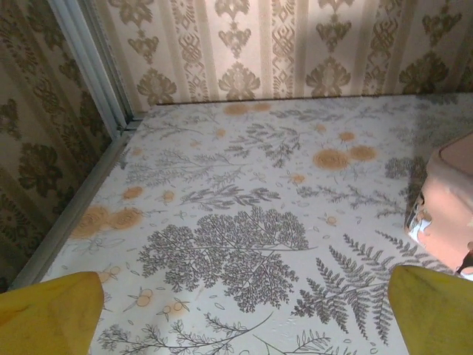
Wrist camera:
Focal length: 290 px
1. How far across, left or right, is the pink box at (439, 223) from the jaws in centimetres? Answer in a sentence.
That's 15.4 cm to the right.
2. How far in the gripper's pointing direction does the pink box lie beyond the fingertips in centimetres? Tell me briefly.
11.5 cm along the approach axis.
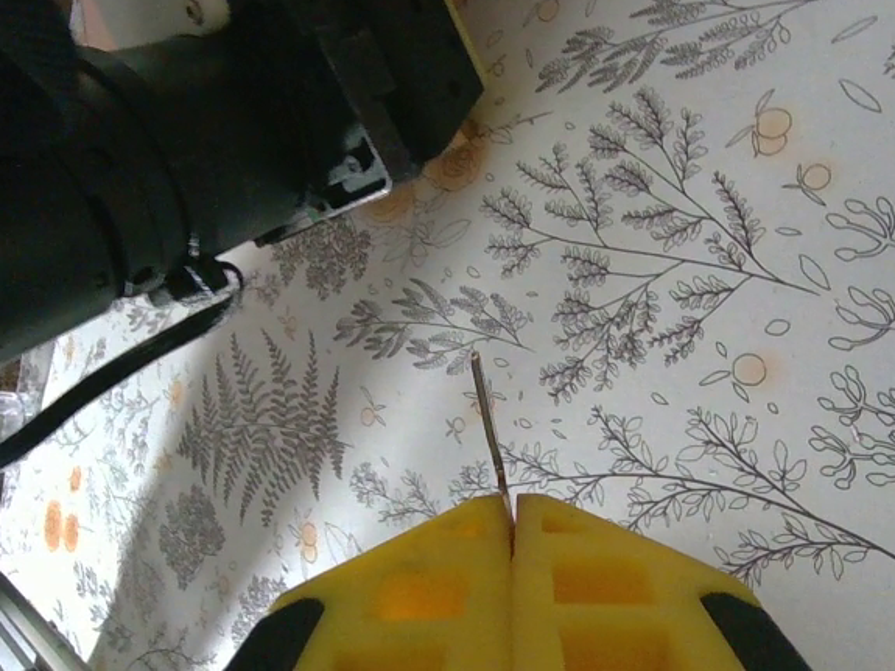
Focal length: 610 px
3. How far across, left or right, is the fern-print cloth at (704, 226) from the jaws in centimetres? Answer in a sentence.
That's 5.9 cm to the right.
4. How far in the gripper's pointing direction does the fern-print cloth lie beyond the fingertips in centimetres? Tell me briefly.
10.2 cm along the approach axis.
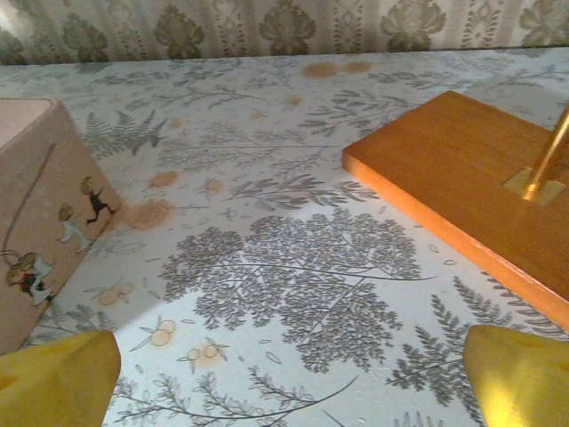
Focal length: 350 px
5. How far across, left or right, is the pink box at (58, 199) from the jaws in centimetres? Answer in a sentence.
That's 14.0 cm to the left.
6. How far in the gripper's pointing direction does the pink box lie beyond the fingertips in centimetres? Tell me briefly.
12.5 cm along the approach axis.
